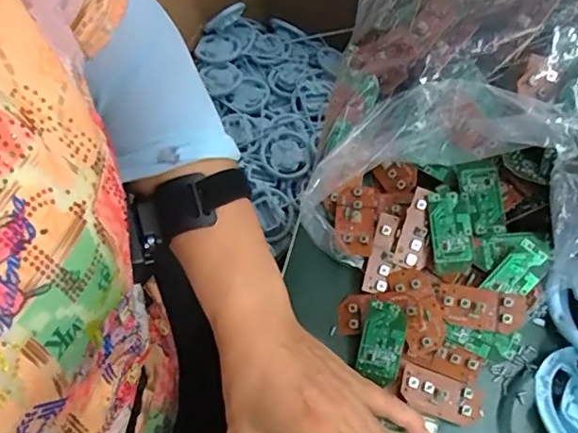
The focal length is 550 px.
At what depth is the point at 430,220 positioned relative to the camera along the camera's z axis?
0.410 meters

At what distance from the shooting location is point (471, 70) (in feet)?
1.372

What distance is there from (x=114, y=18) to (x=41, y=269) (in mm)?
167

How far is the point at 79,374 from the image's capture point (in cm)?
26.3

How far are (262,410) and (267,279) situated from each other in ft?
0.260

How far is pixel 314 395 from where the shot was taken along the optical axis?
309mm

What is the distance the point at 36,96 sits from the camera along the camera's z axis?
220 millimetres

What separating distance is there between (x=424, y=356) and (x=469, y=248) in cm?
8.6

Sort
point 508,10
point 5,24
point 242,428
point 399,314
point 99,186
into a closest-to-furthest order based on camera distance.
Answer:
point 5,24 → point 99,186 → point 242,428 → point 399,314 → point 508,10

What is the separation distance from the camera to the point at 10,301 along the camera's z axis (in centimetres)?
20.1

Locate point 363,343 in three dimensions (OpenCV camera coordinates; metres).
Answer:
(0.053, 0.091, 0.389)

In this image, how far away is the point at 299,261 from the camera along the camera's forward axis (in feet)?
1.397

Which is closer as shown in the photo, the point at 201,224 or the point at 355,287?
the point at 201,224

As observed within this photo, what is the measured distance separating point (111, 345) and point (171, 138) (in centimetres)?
13.1

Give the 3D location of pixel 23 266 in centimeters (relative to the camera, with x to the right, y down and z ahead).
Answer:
(-10.0, 1.9, 20.3)

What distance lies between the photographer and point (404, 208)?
1.391 ft

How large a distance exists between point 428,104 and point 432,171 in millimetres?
56

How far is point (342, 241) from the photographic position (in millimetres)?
415

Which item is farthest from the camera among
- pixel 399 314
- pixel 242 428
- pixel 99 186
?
pixel 399 314

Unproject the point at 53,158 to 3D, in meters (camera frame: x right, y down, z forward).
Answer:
(-0.094, -0.023, 0.217)

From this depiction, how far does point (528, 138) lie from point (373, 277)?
0.473ft

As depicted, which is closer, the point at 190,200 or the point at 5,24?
the point at 5,24

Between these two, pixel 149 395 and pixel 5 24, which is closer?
pixel 5 24
